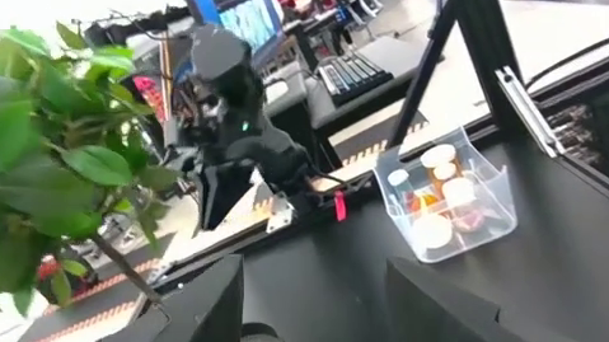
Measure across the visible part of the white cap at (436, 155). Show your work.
Real span ≈ 4.6 cm
Edges: (421, 162), (454, 149)
Span in the image = √((454 - 421)² + (162 - 149)²) = 35 px
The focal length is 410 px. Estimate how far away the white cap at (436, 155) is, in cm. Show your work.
Distance from the camera = focal length × real span / span in the image = 410 × 4.6 / 35 = 53.9 cm
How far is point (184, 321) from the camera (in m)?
0.069
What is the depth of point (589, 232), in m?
0.427
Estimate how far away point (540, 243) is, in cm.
44.8
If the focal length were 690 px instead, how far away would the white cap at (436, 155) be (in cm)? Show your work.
Distance from the camera = focal length × real span / span in the image = 690 × 4.6 / 35 = 90.7 cm
